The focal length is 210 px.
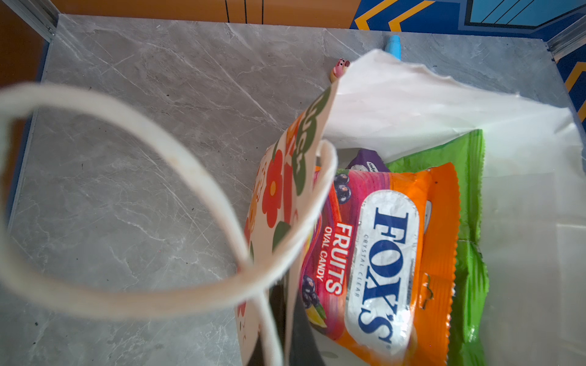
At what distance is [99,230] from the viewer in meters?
0.31

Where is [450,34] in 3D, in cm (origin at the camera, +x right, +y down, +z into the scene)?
(39.8, -32.7, 49.7)

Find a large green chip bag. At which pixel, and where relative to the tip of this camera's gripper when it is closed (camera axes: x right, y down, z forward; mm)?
(469,190), offset (138, -43, 60)

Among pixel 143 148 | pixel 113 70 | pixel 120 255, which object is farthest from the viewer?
pixel 113 70

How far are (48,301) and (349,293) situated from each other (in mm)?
400

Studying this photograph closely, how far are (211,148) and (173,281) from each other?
0.20m

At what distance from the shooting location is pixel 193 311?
0.30 metres

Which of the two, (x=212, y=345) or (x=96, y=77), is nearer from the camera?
(x=212, y=345)

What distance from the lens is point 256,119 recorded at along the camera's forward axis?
38.2 cm

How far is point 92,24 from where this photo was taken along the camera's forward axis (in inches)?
15.29

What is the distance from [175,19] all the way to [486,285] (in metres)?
0.60

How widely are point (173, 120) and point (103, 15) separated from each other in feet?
0.88

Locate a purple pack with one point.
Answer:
(365, 162)

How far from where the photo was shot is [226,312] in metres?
0.30

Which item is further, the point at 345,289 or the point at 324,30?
the point at 324,30

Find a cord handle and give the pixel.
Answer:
[177,165]

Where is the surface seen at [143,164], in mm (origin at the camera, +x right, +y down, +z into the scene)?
(-236, -23, 339)

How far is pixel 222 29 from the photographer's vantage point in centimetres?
42.0

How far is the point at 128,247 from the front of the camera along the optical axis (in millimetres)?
308

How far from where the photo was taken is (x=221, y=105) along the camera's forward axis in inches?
14.98
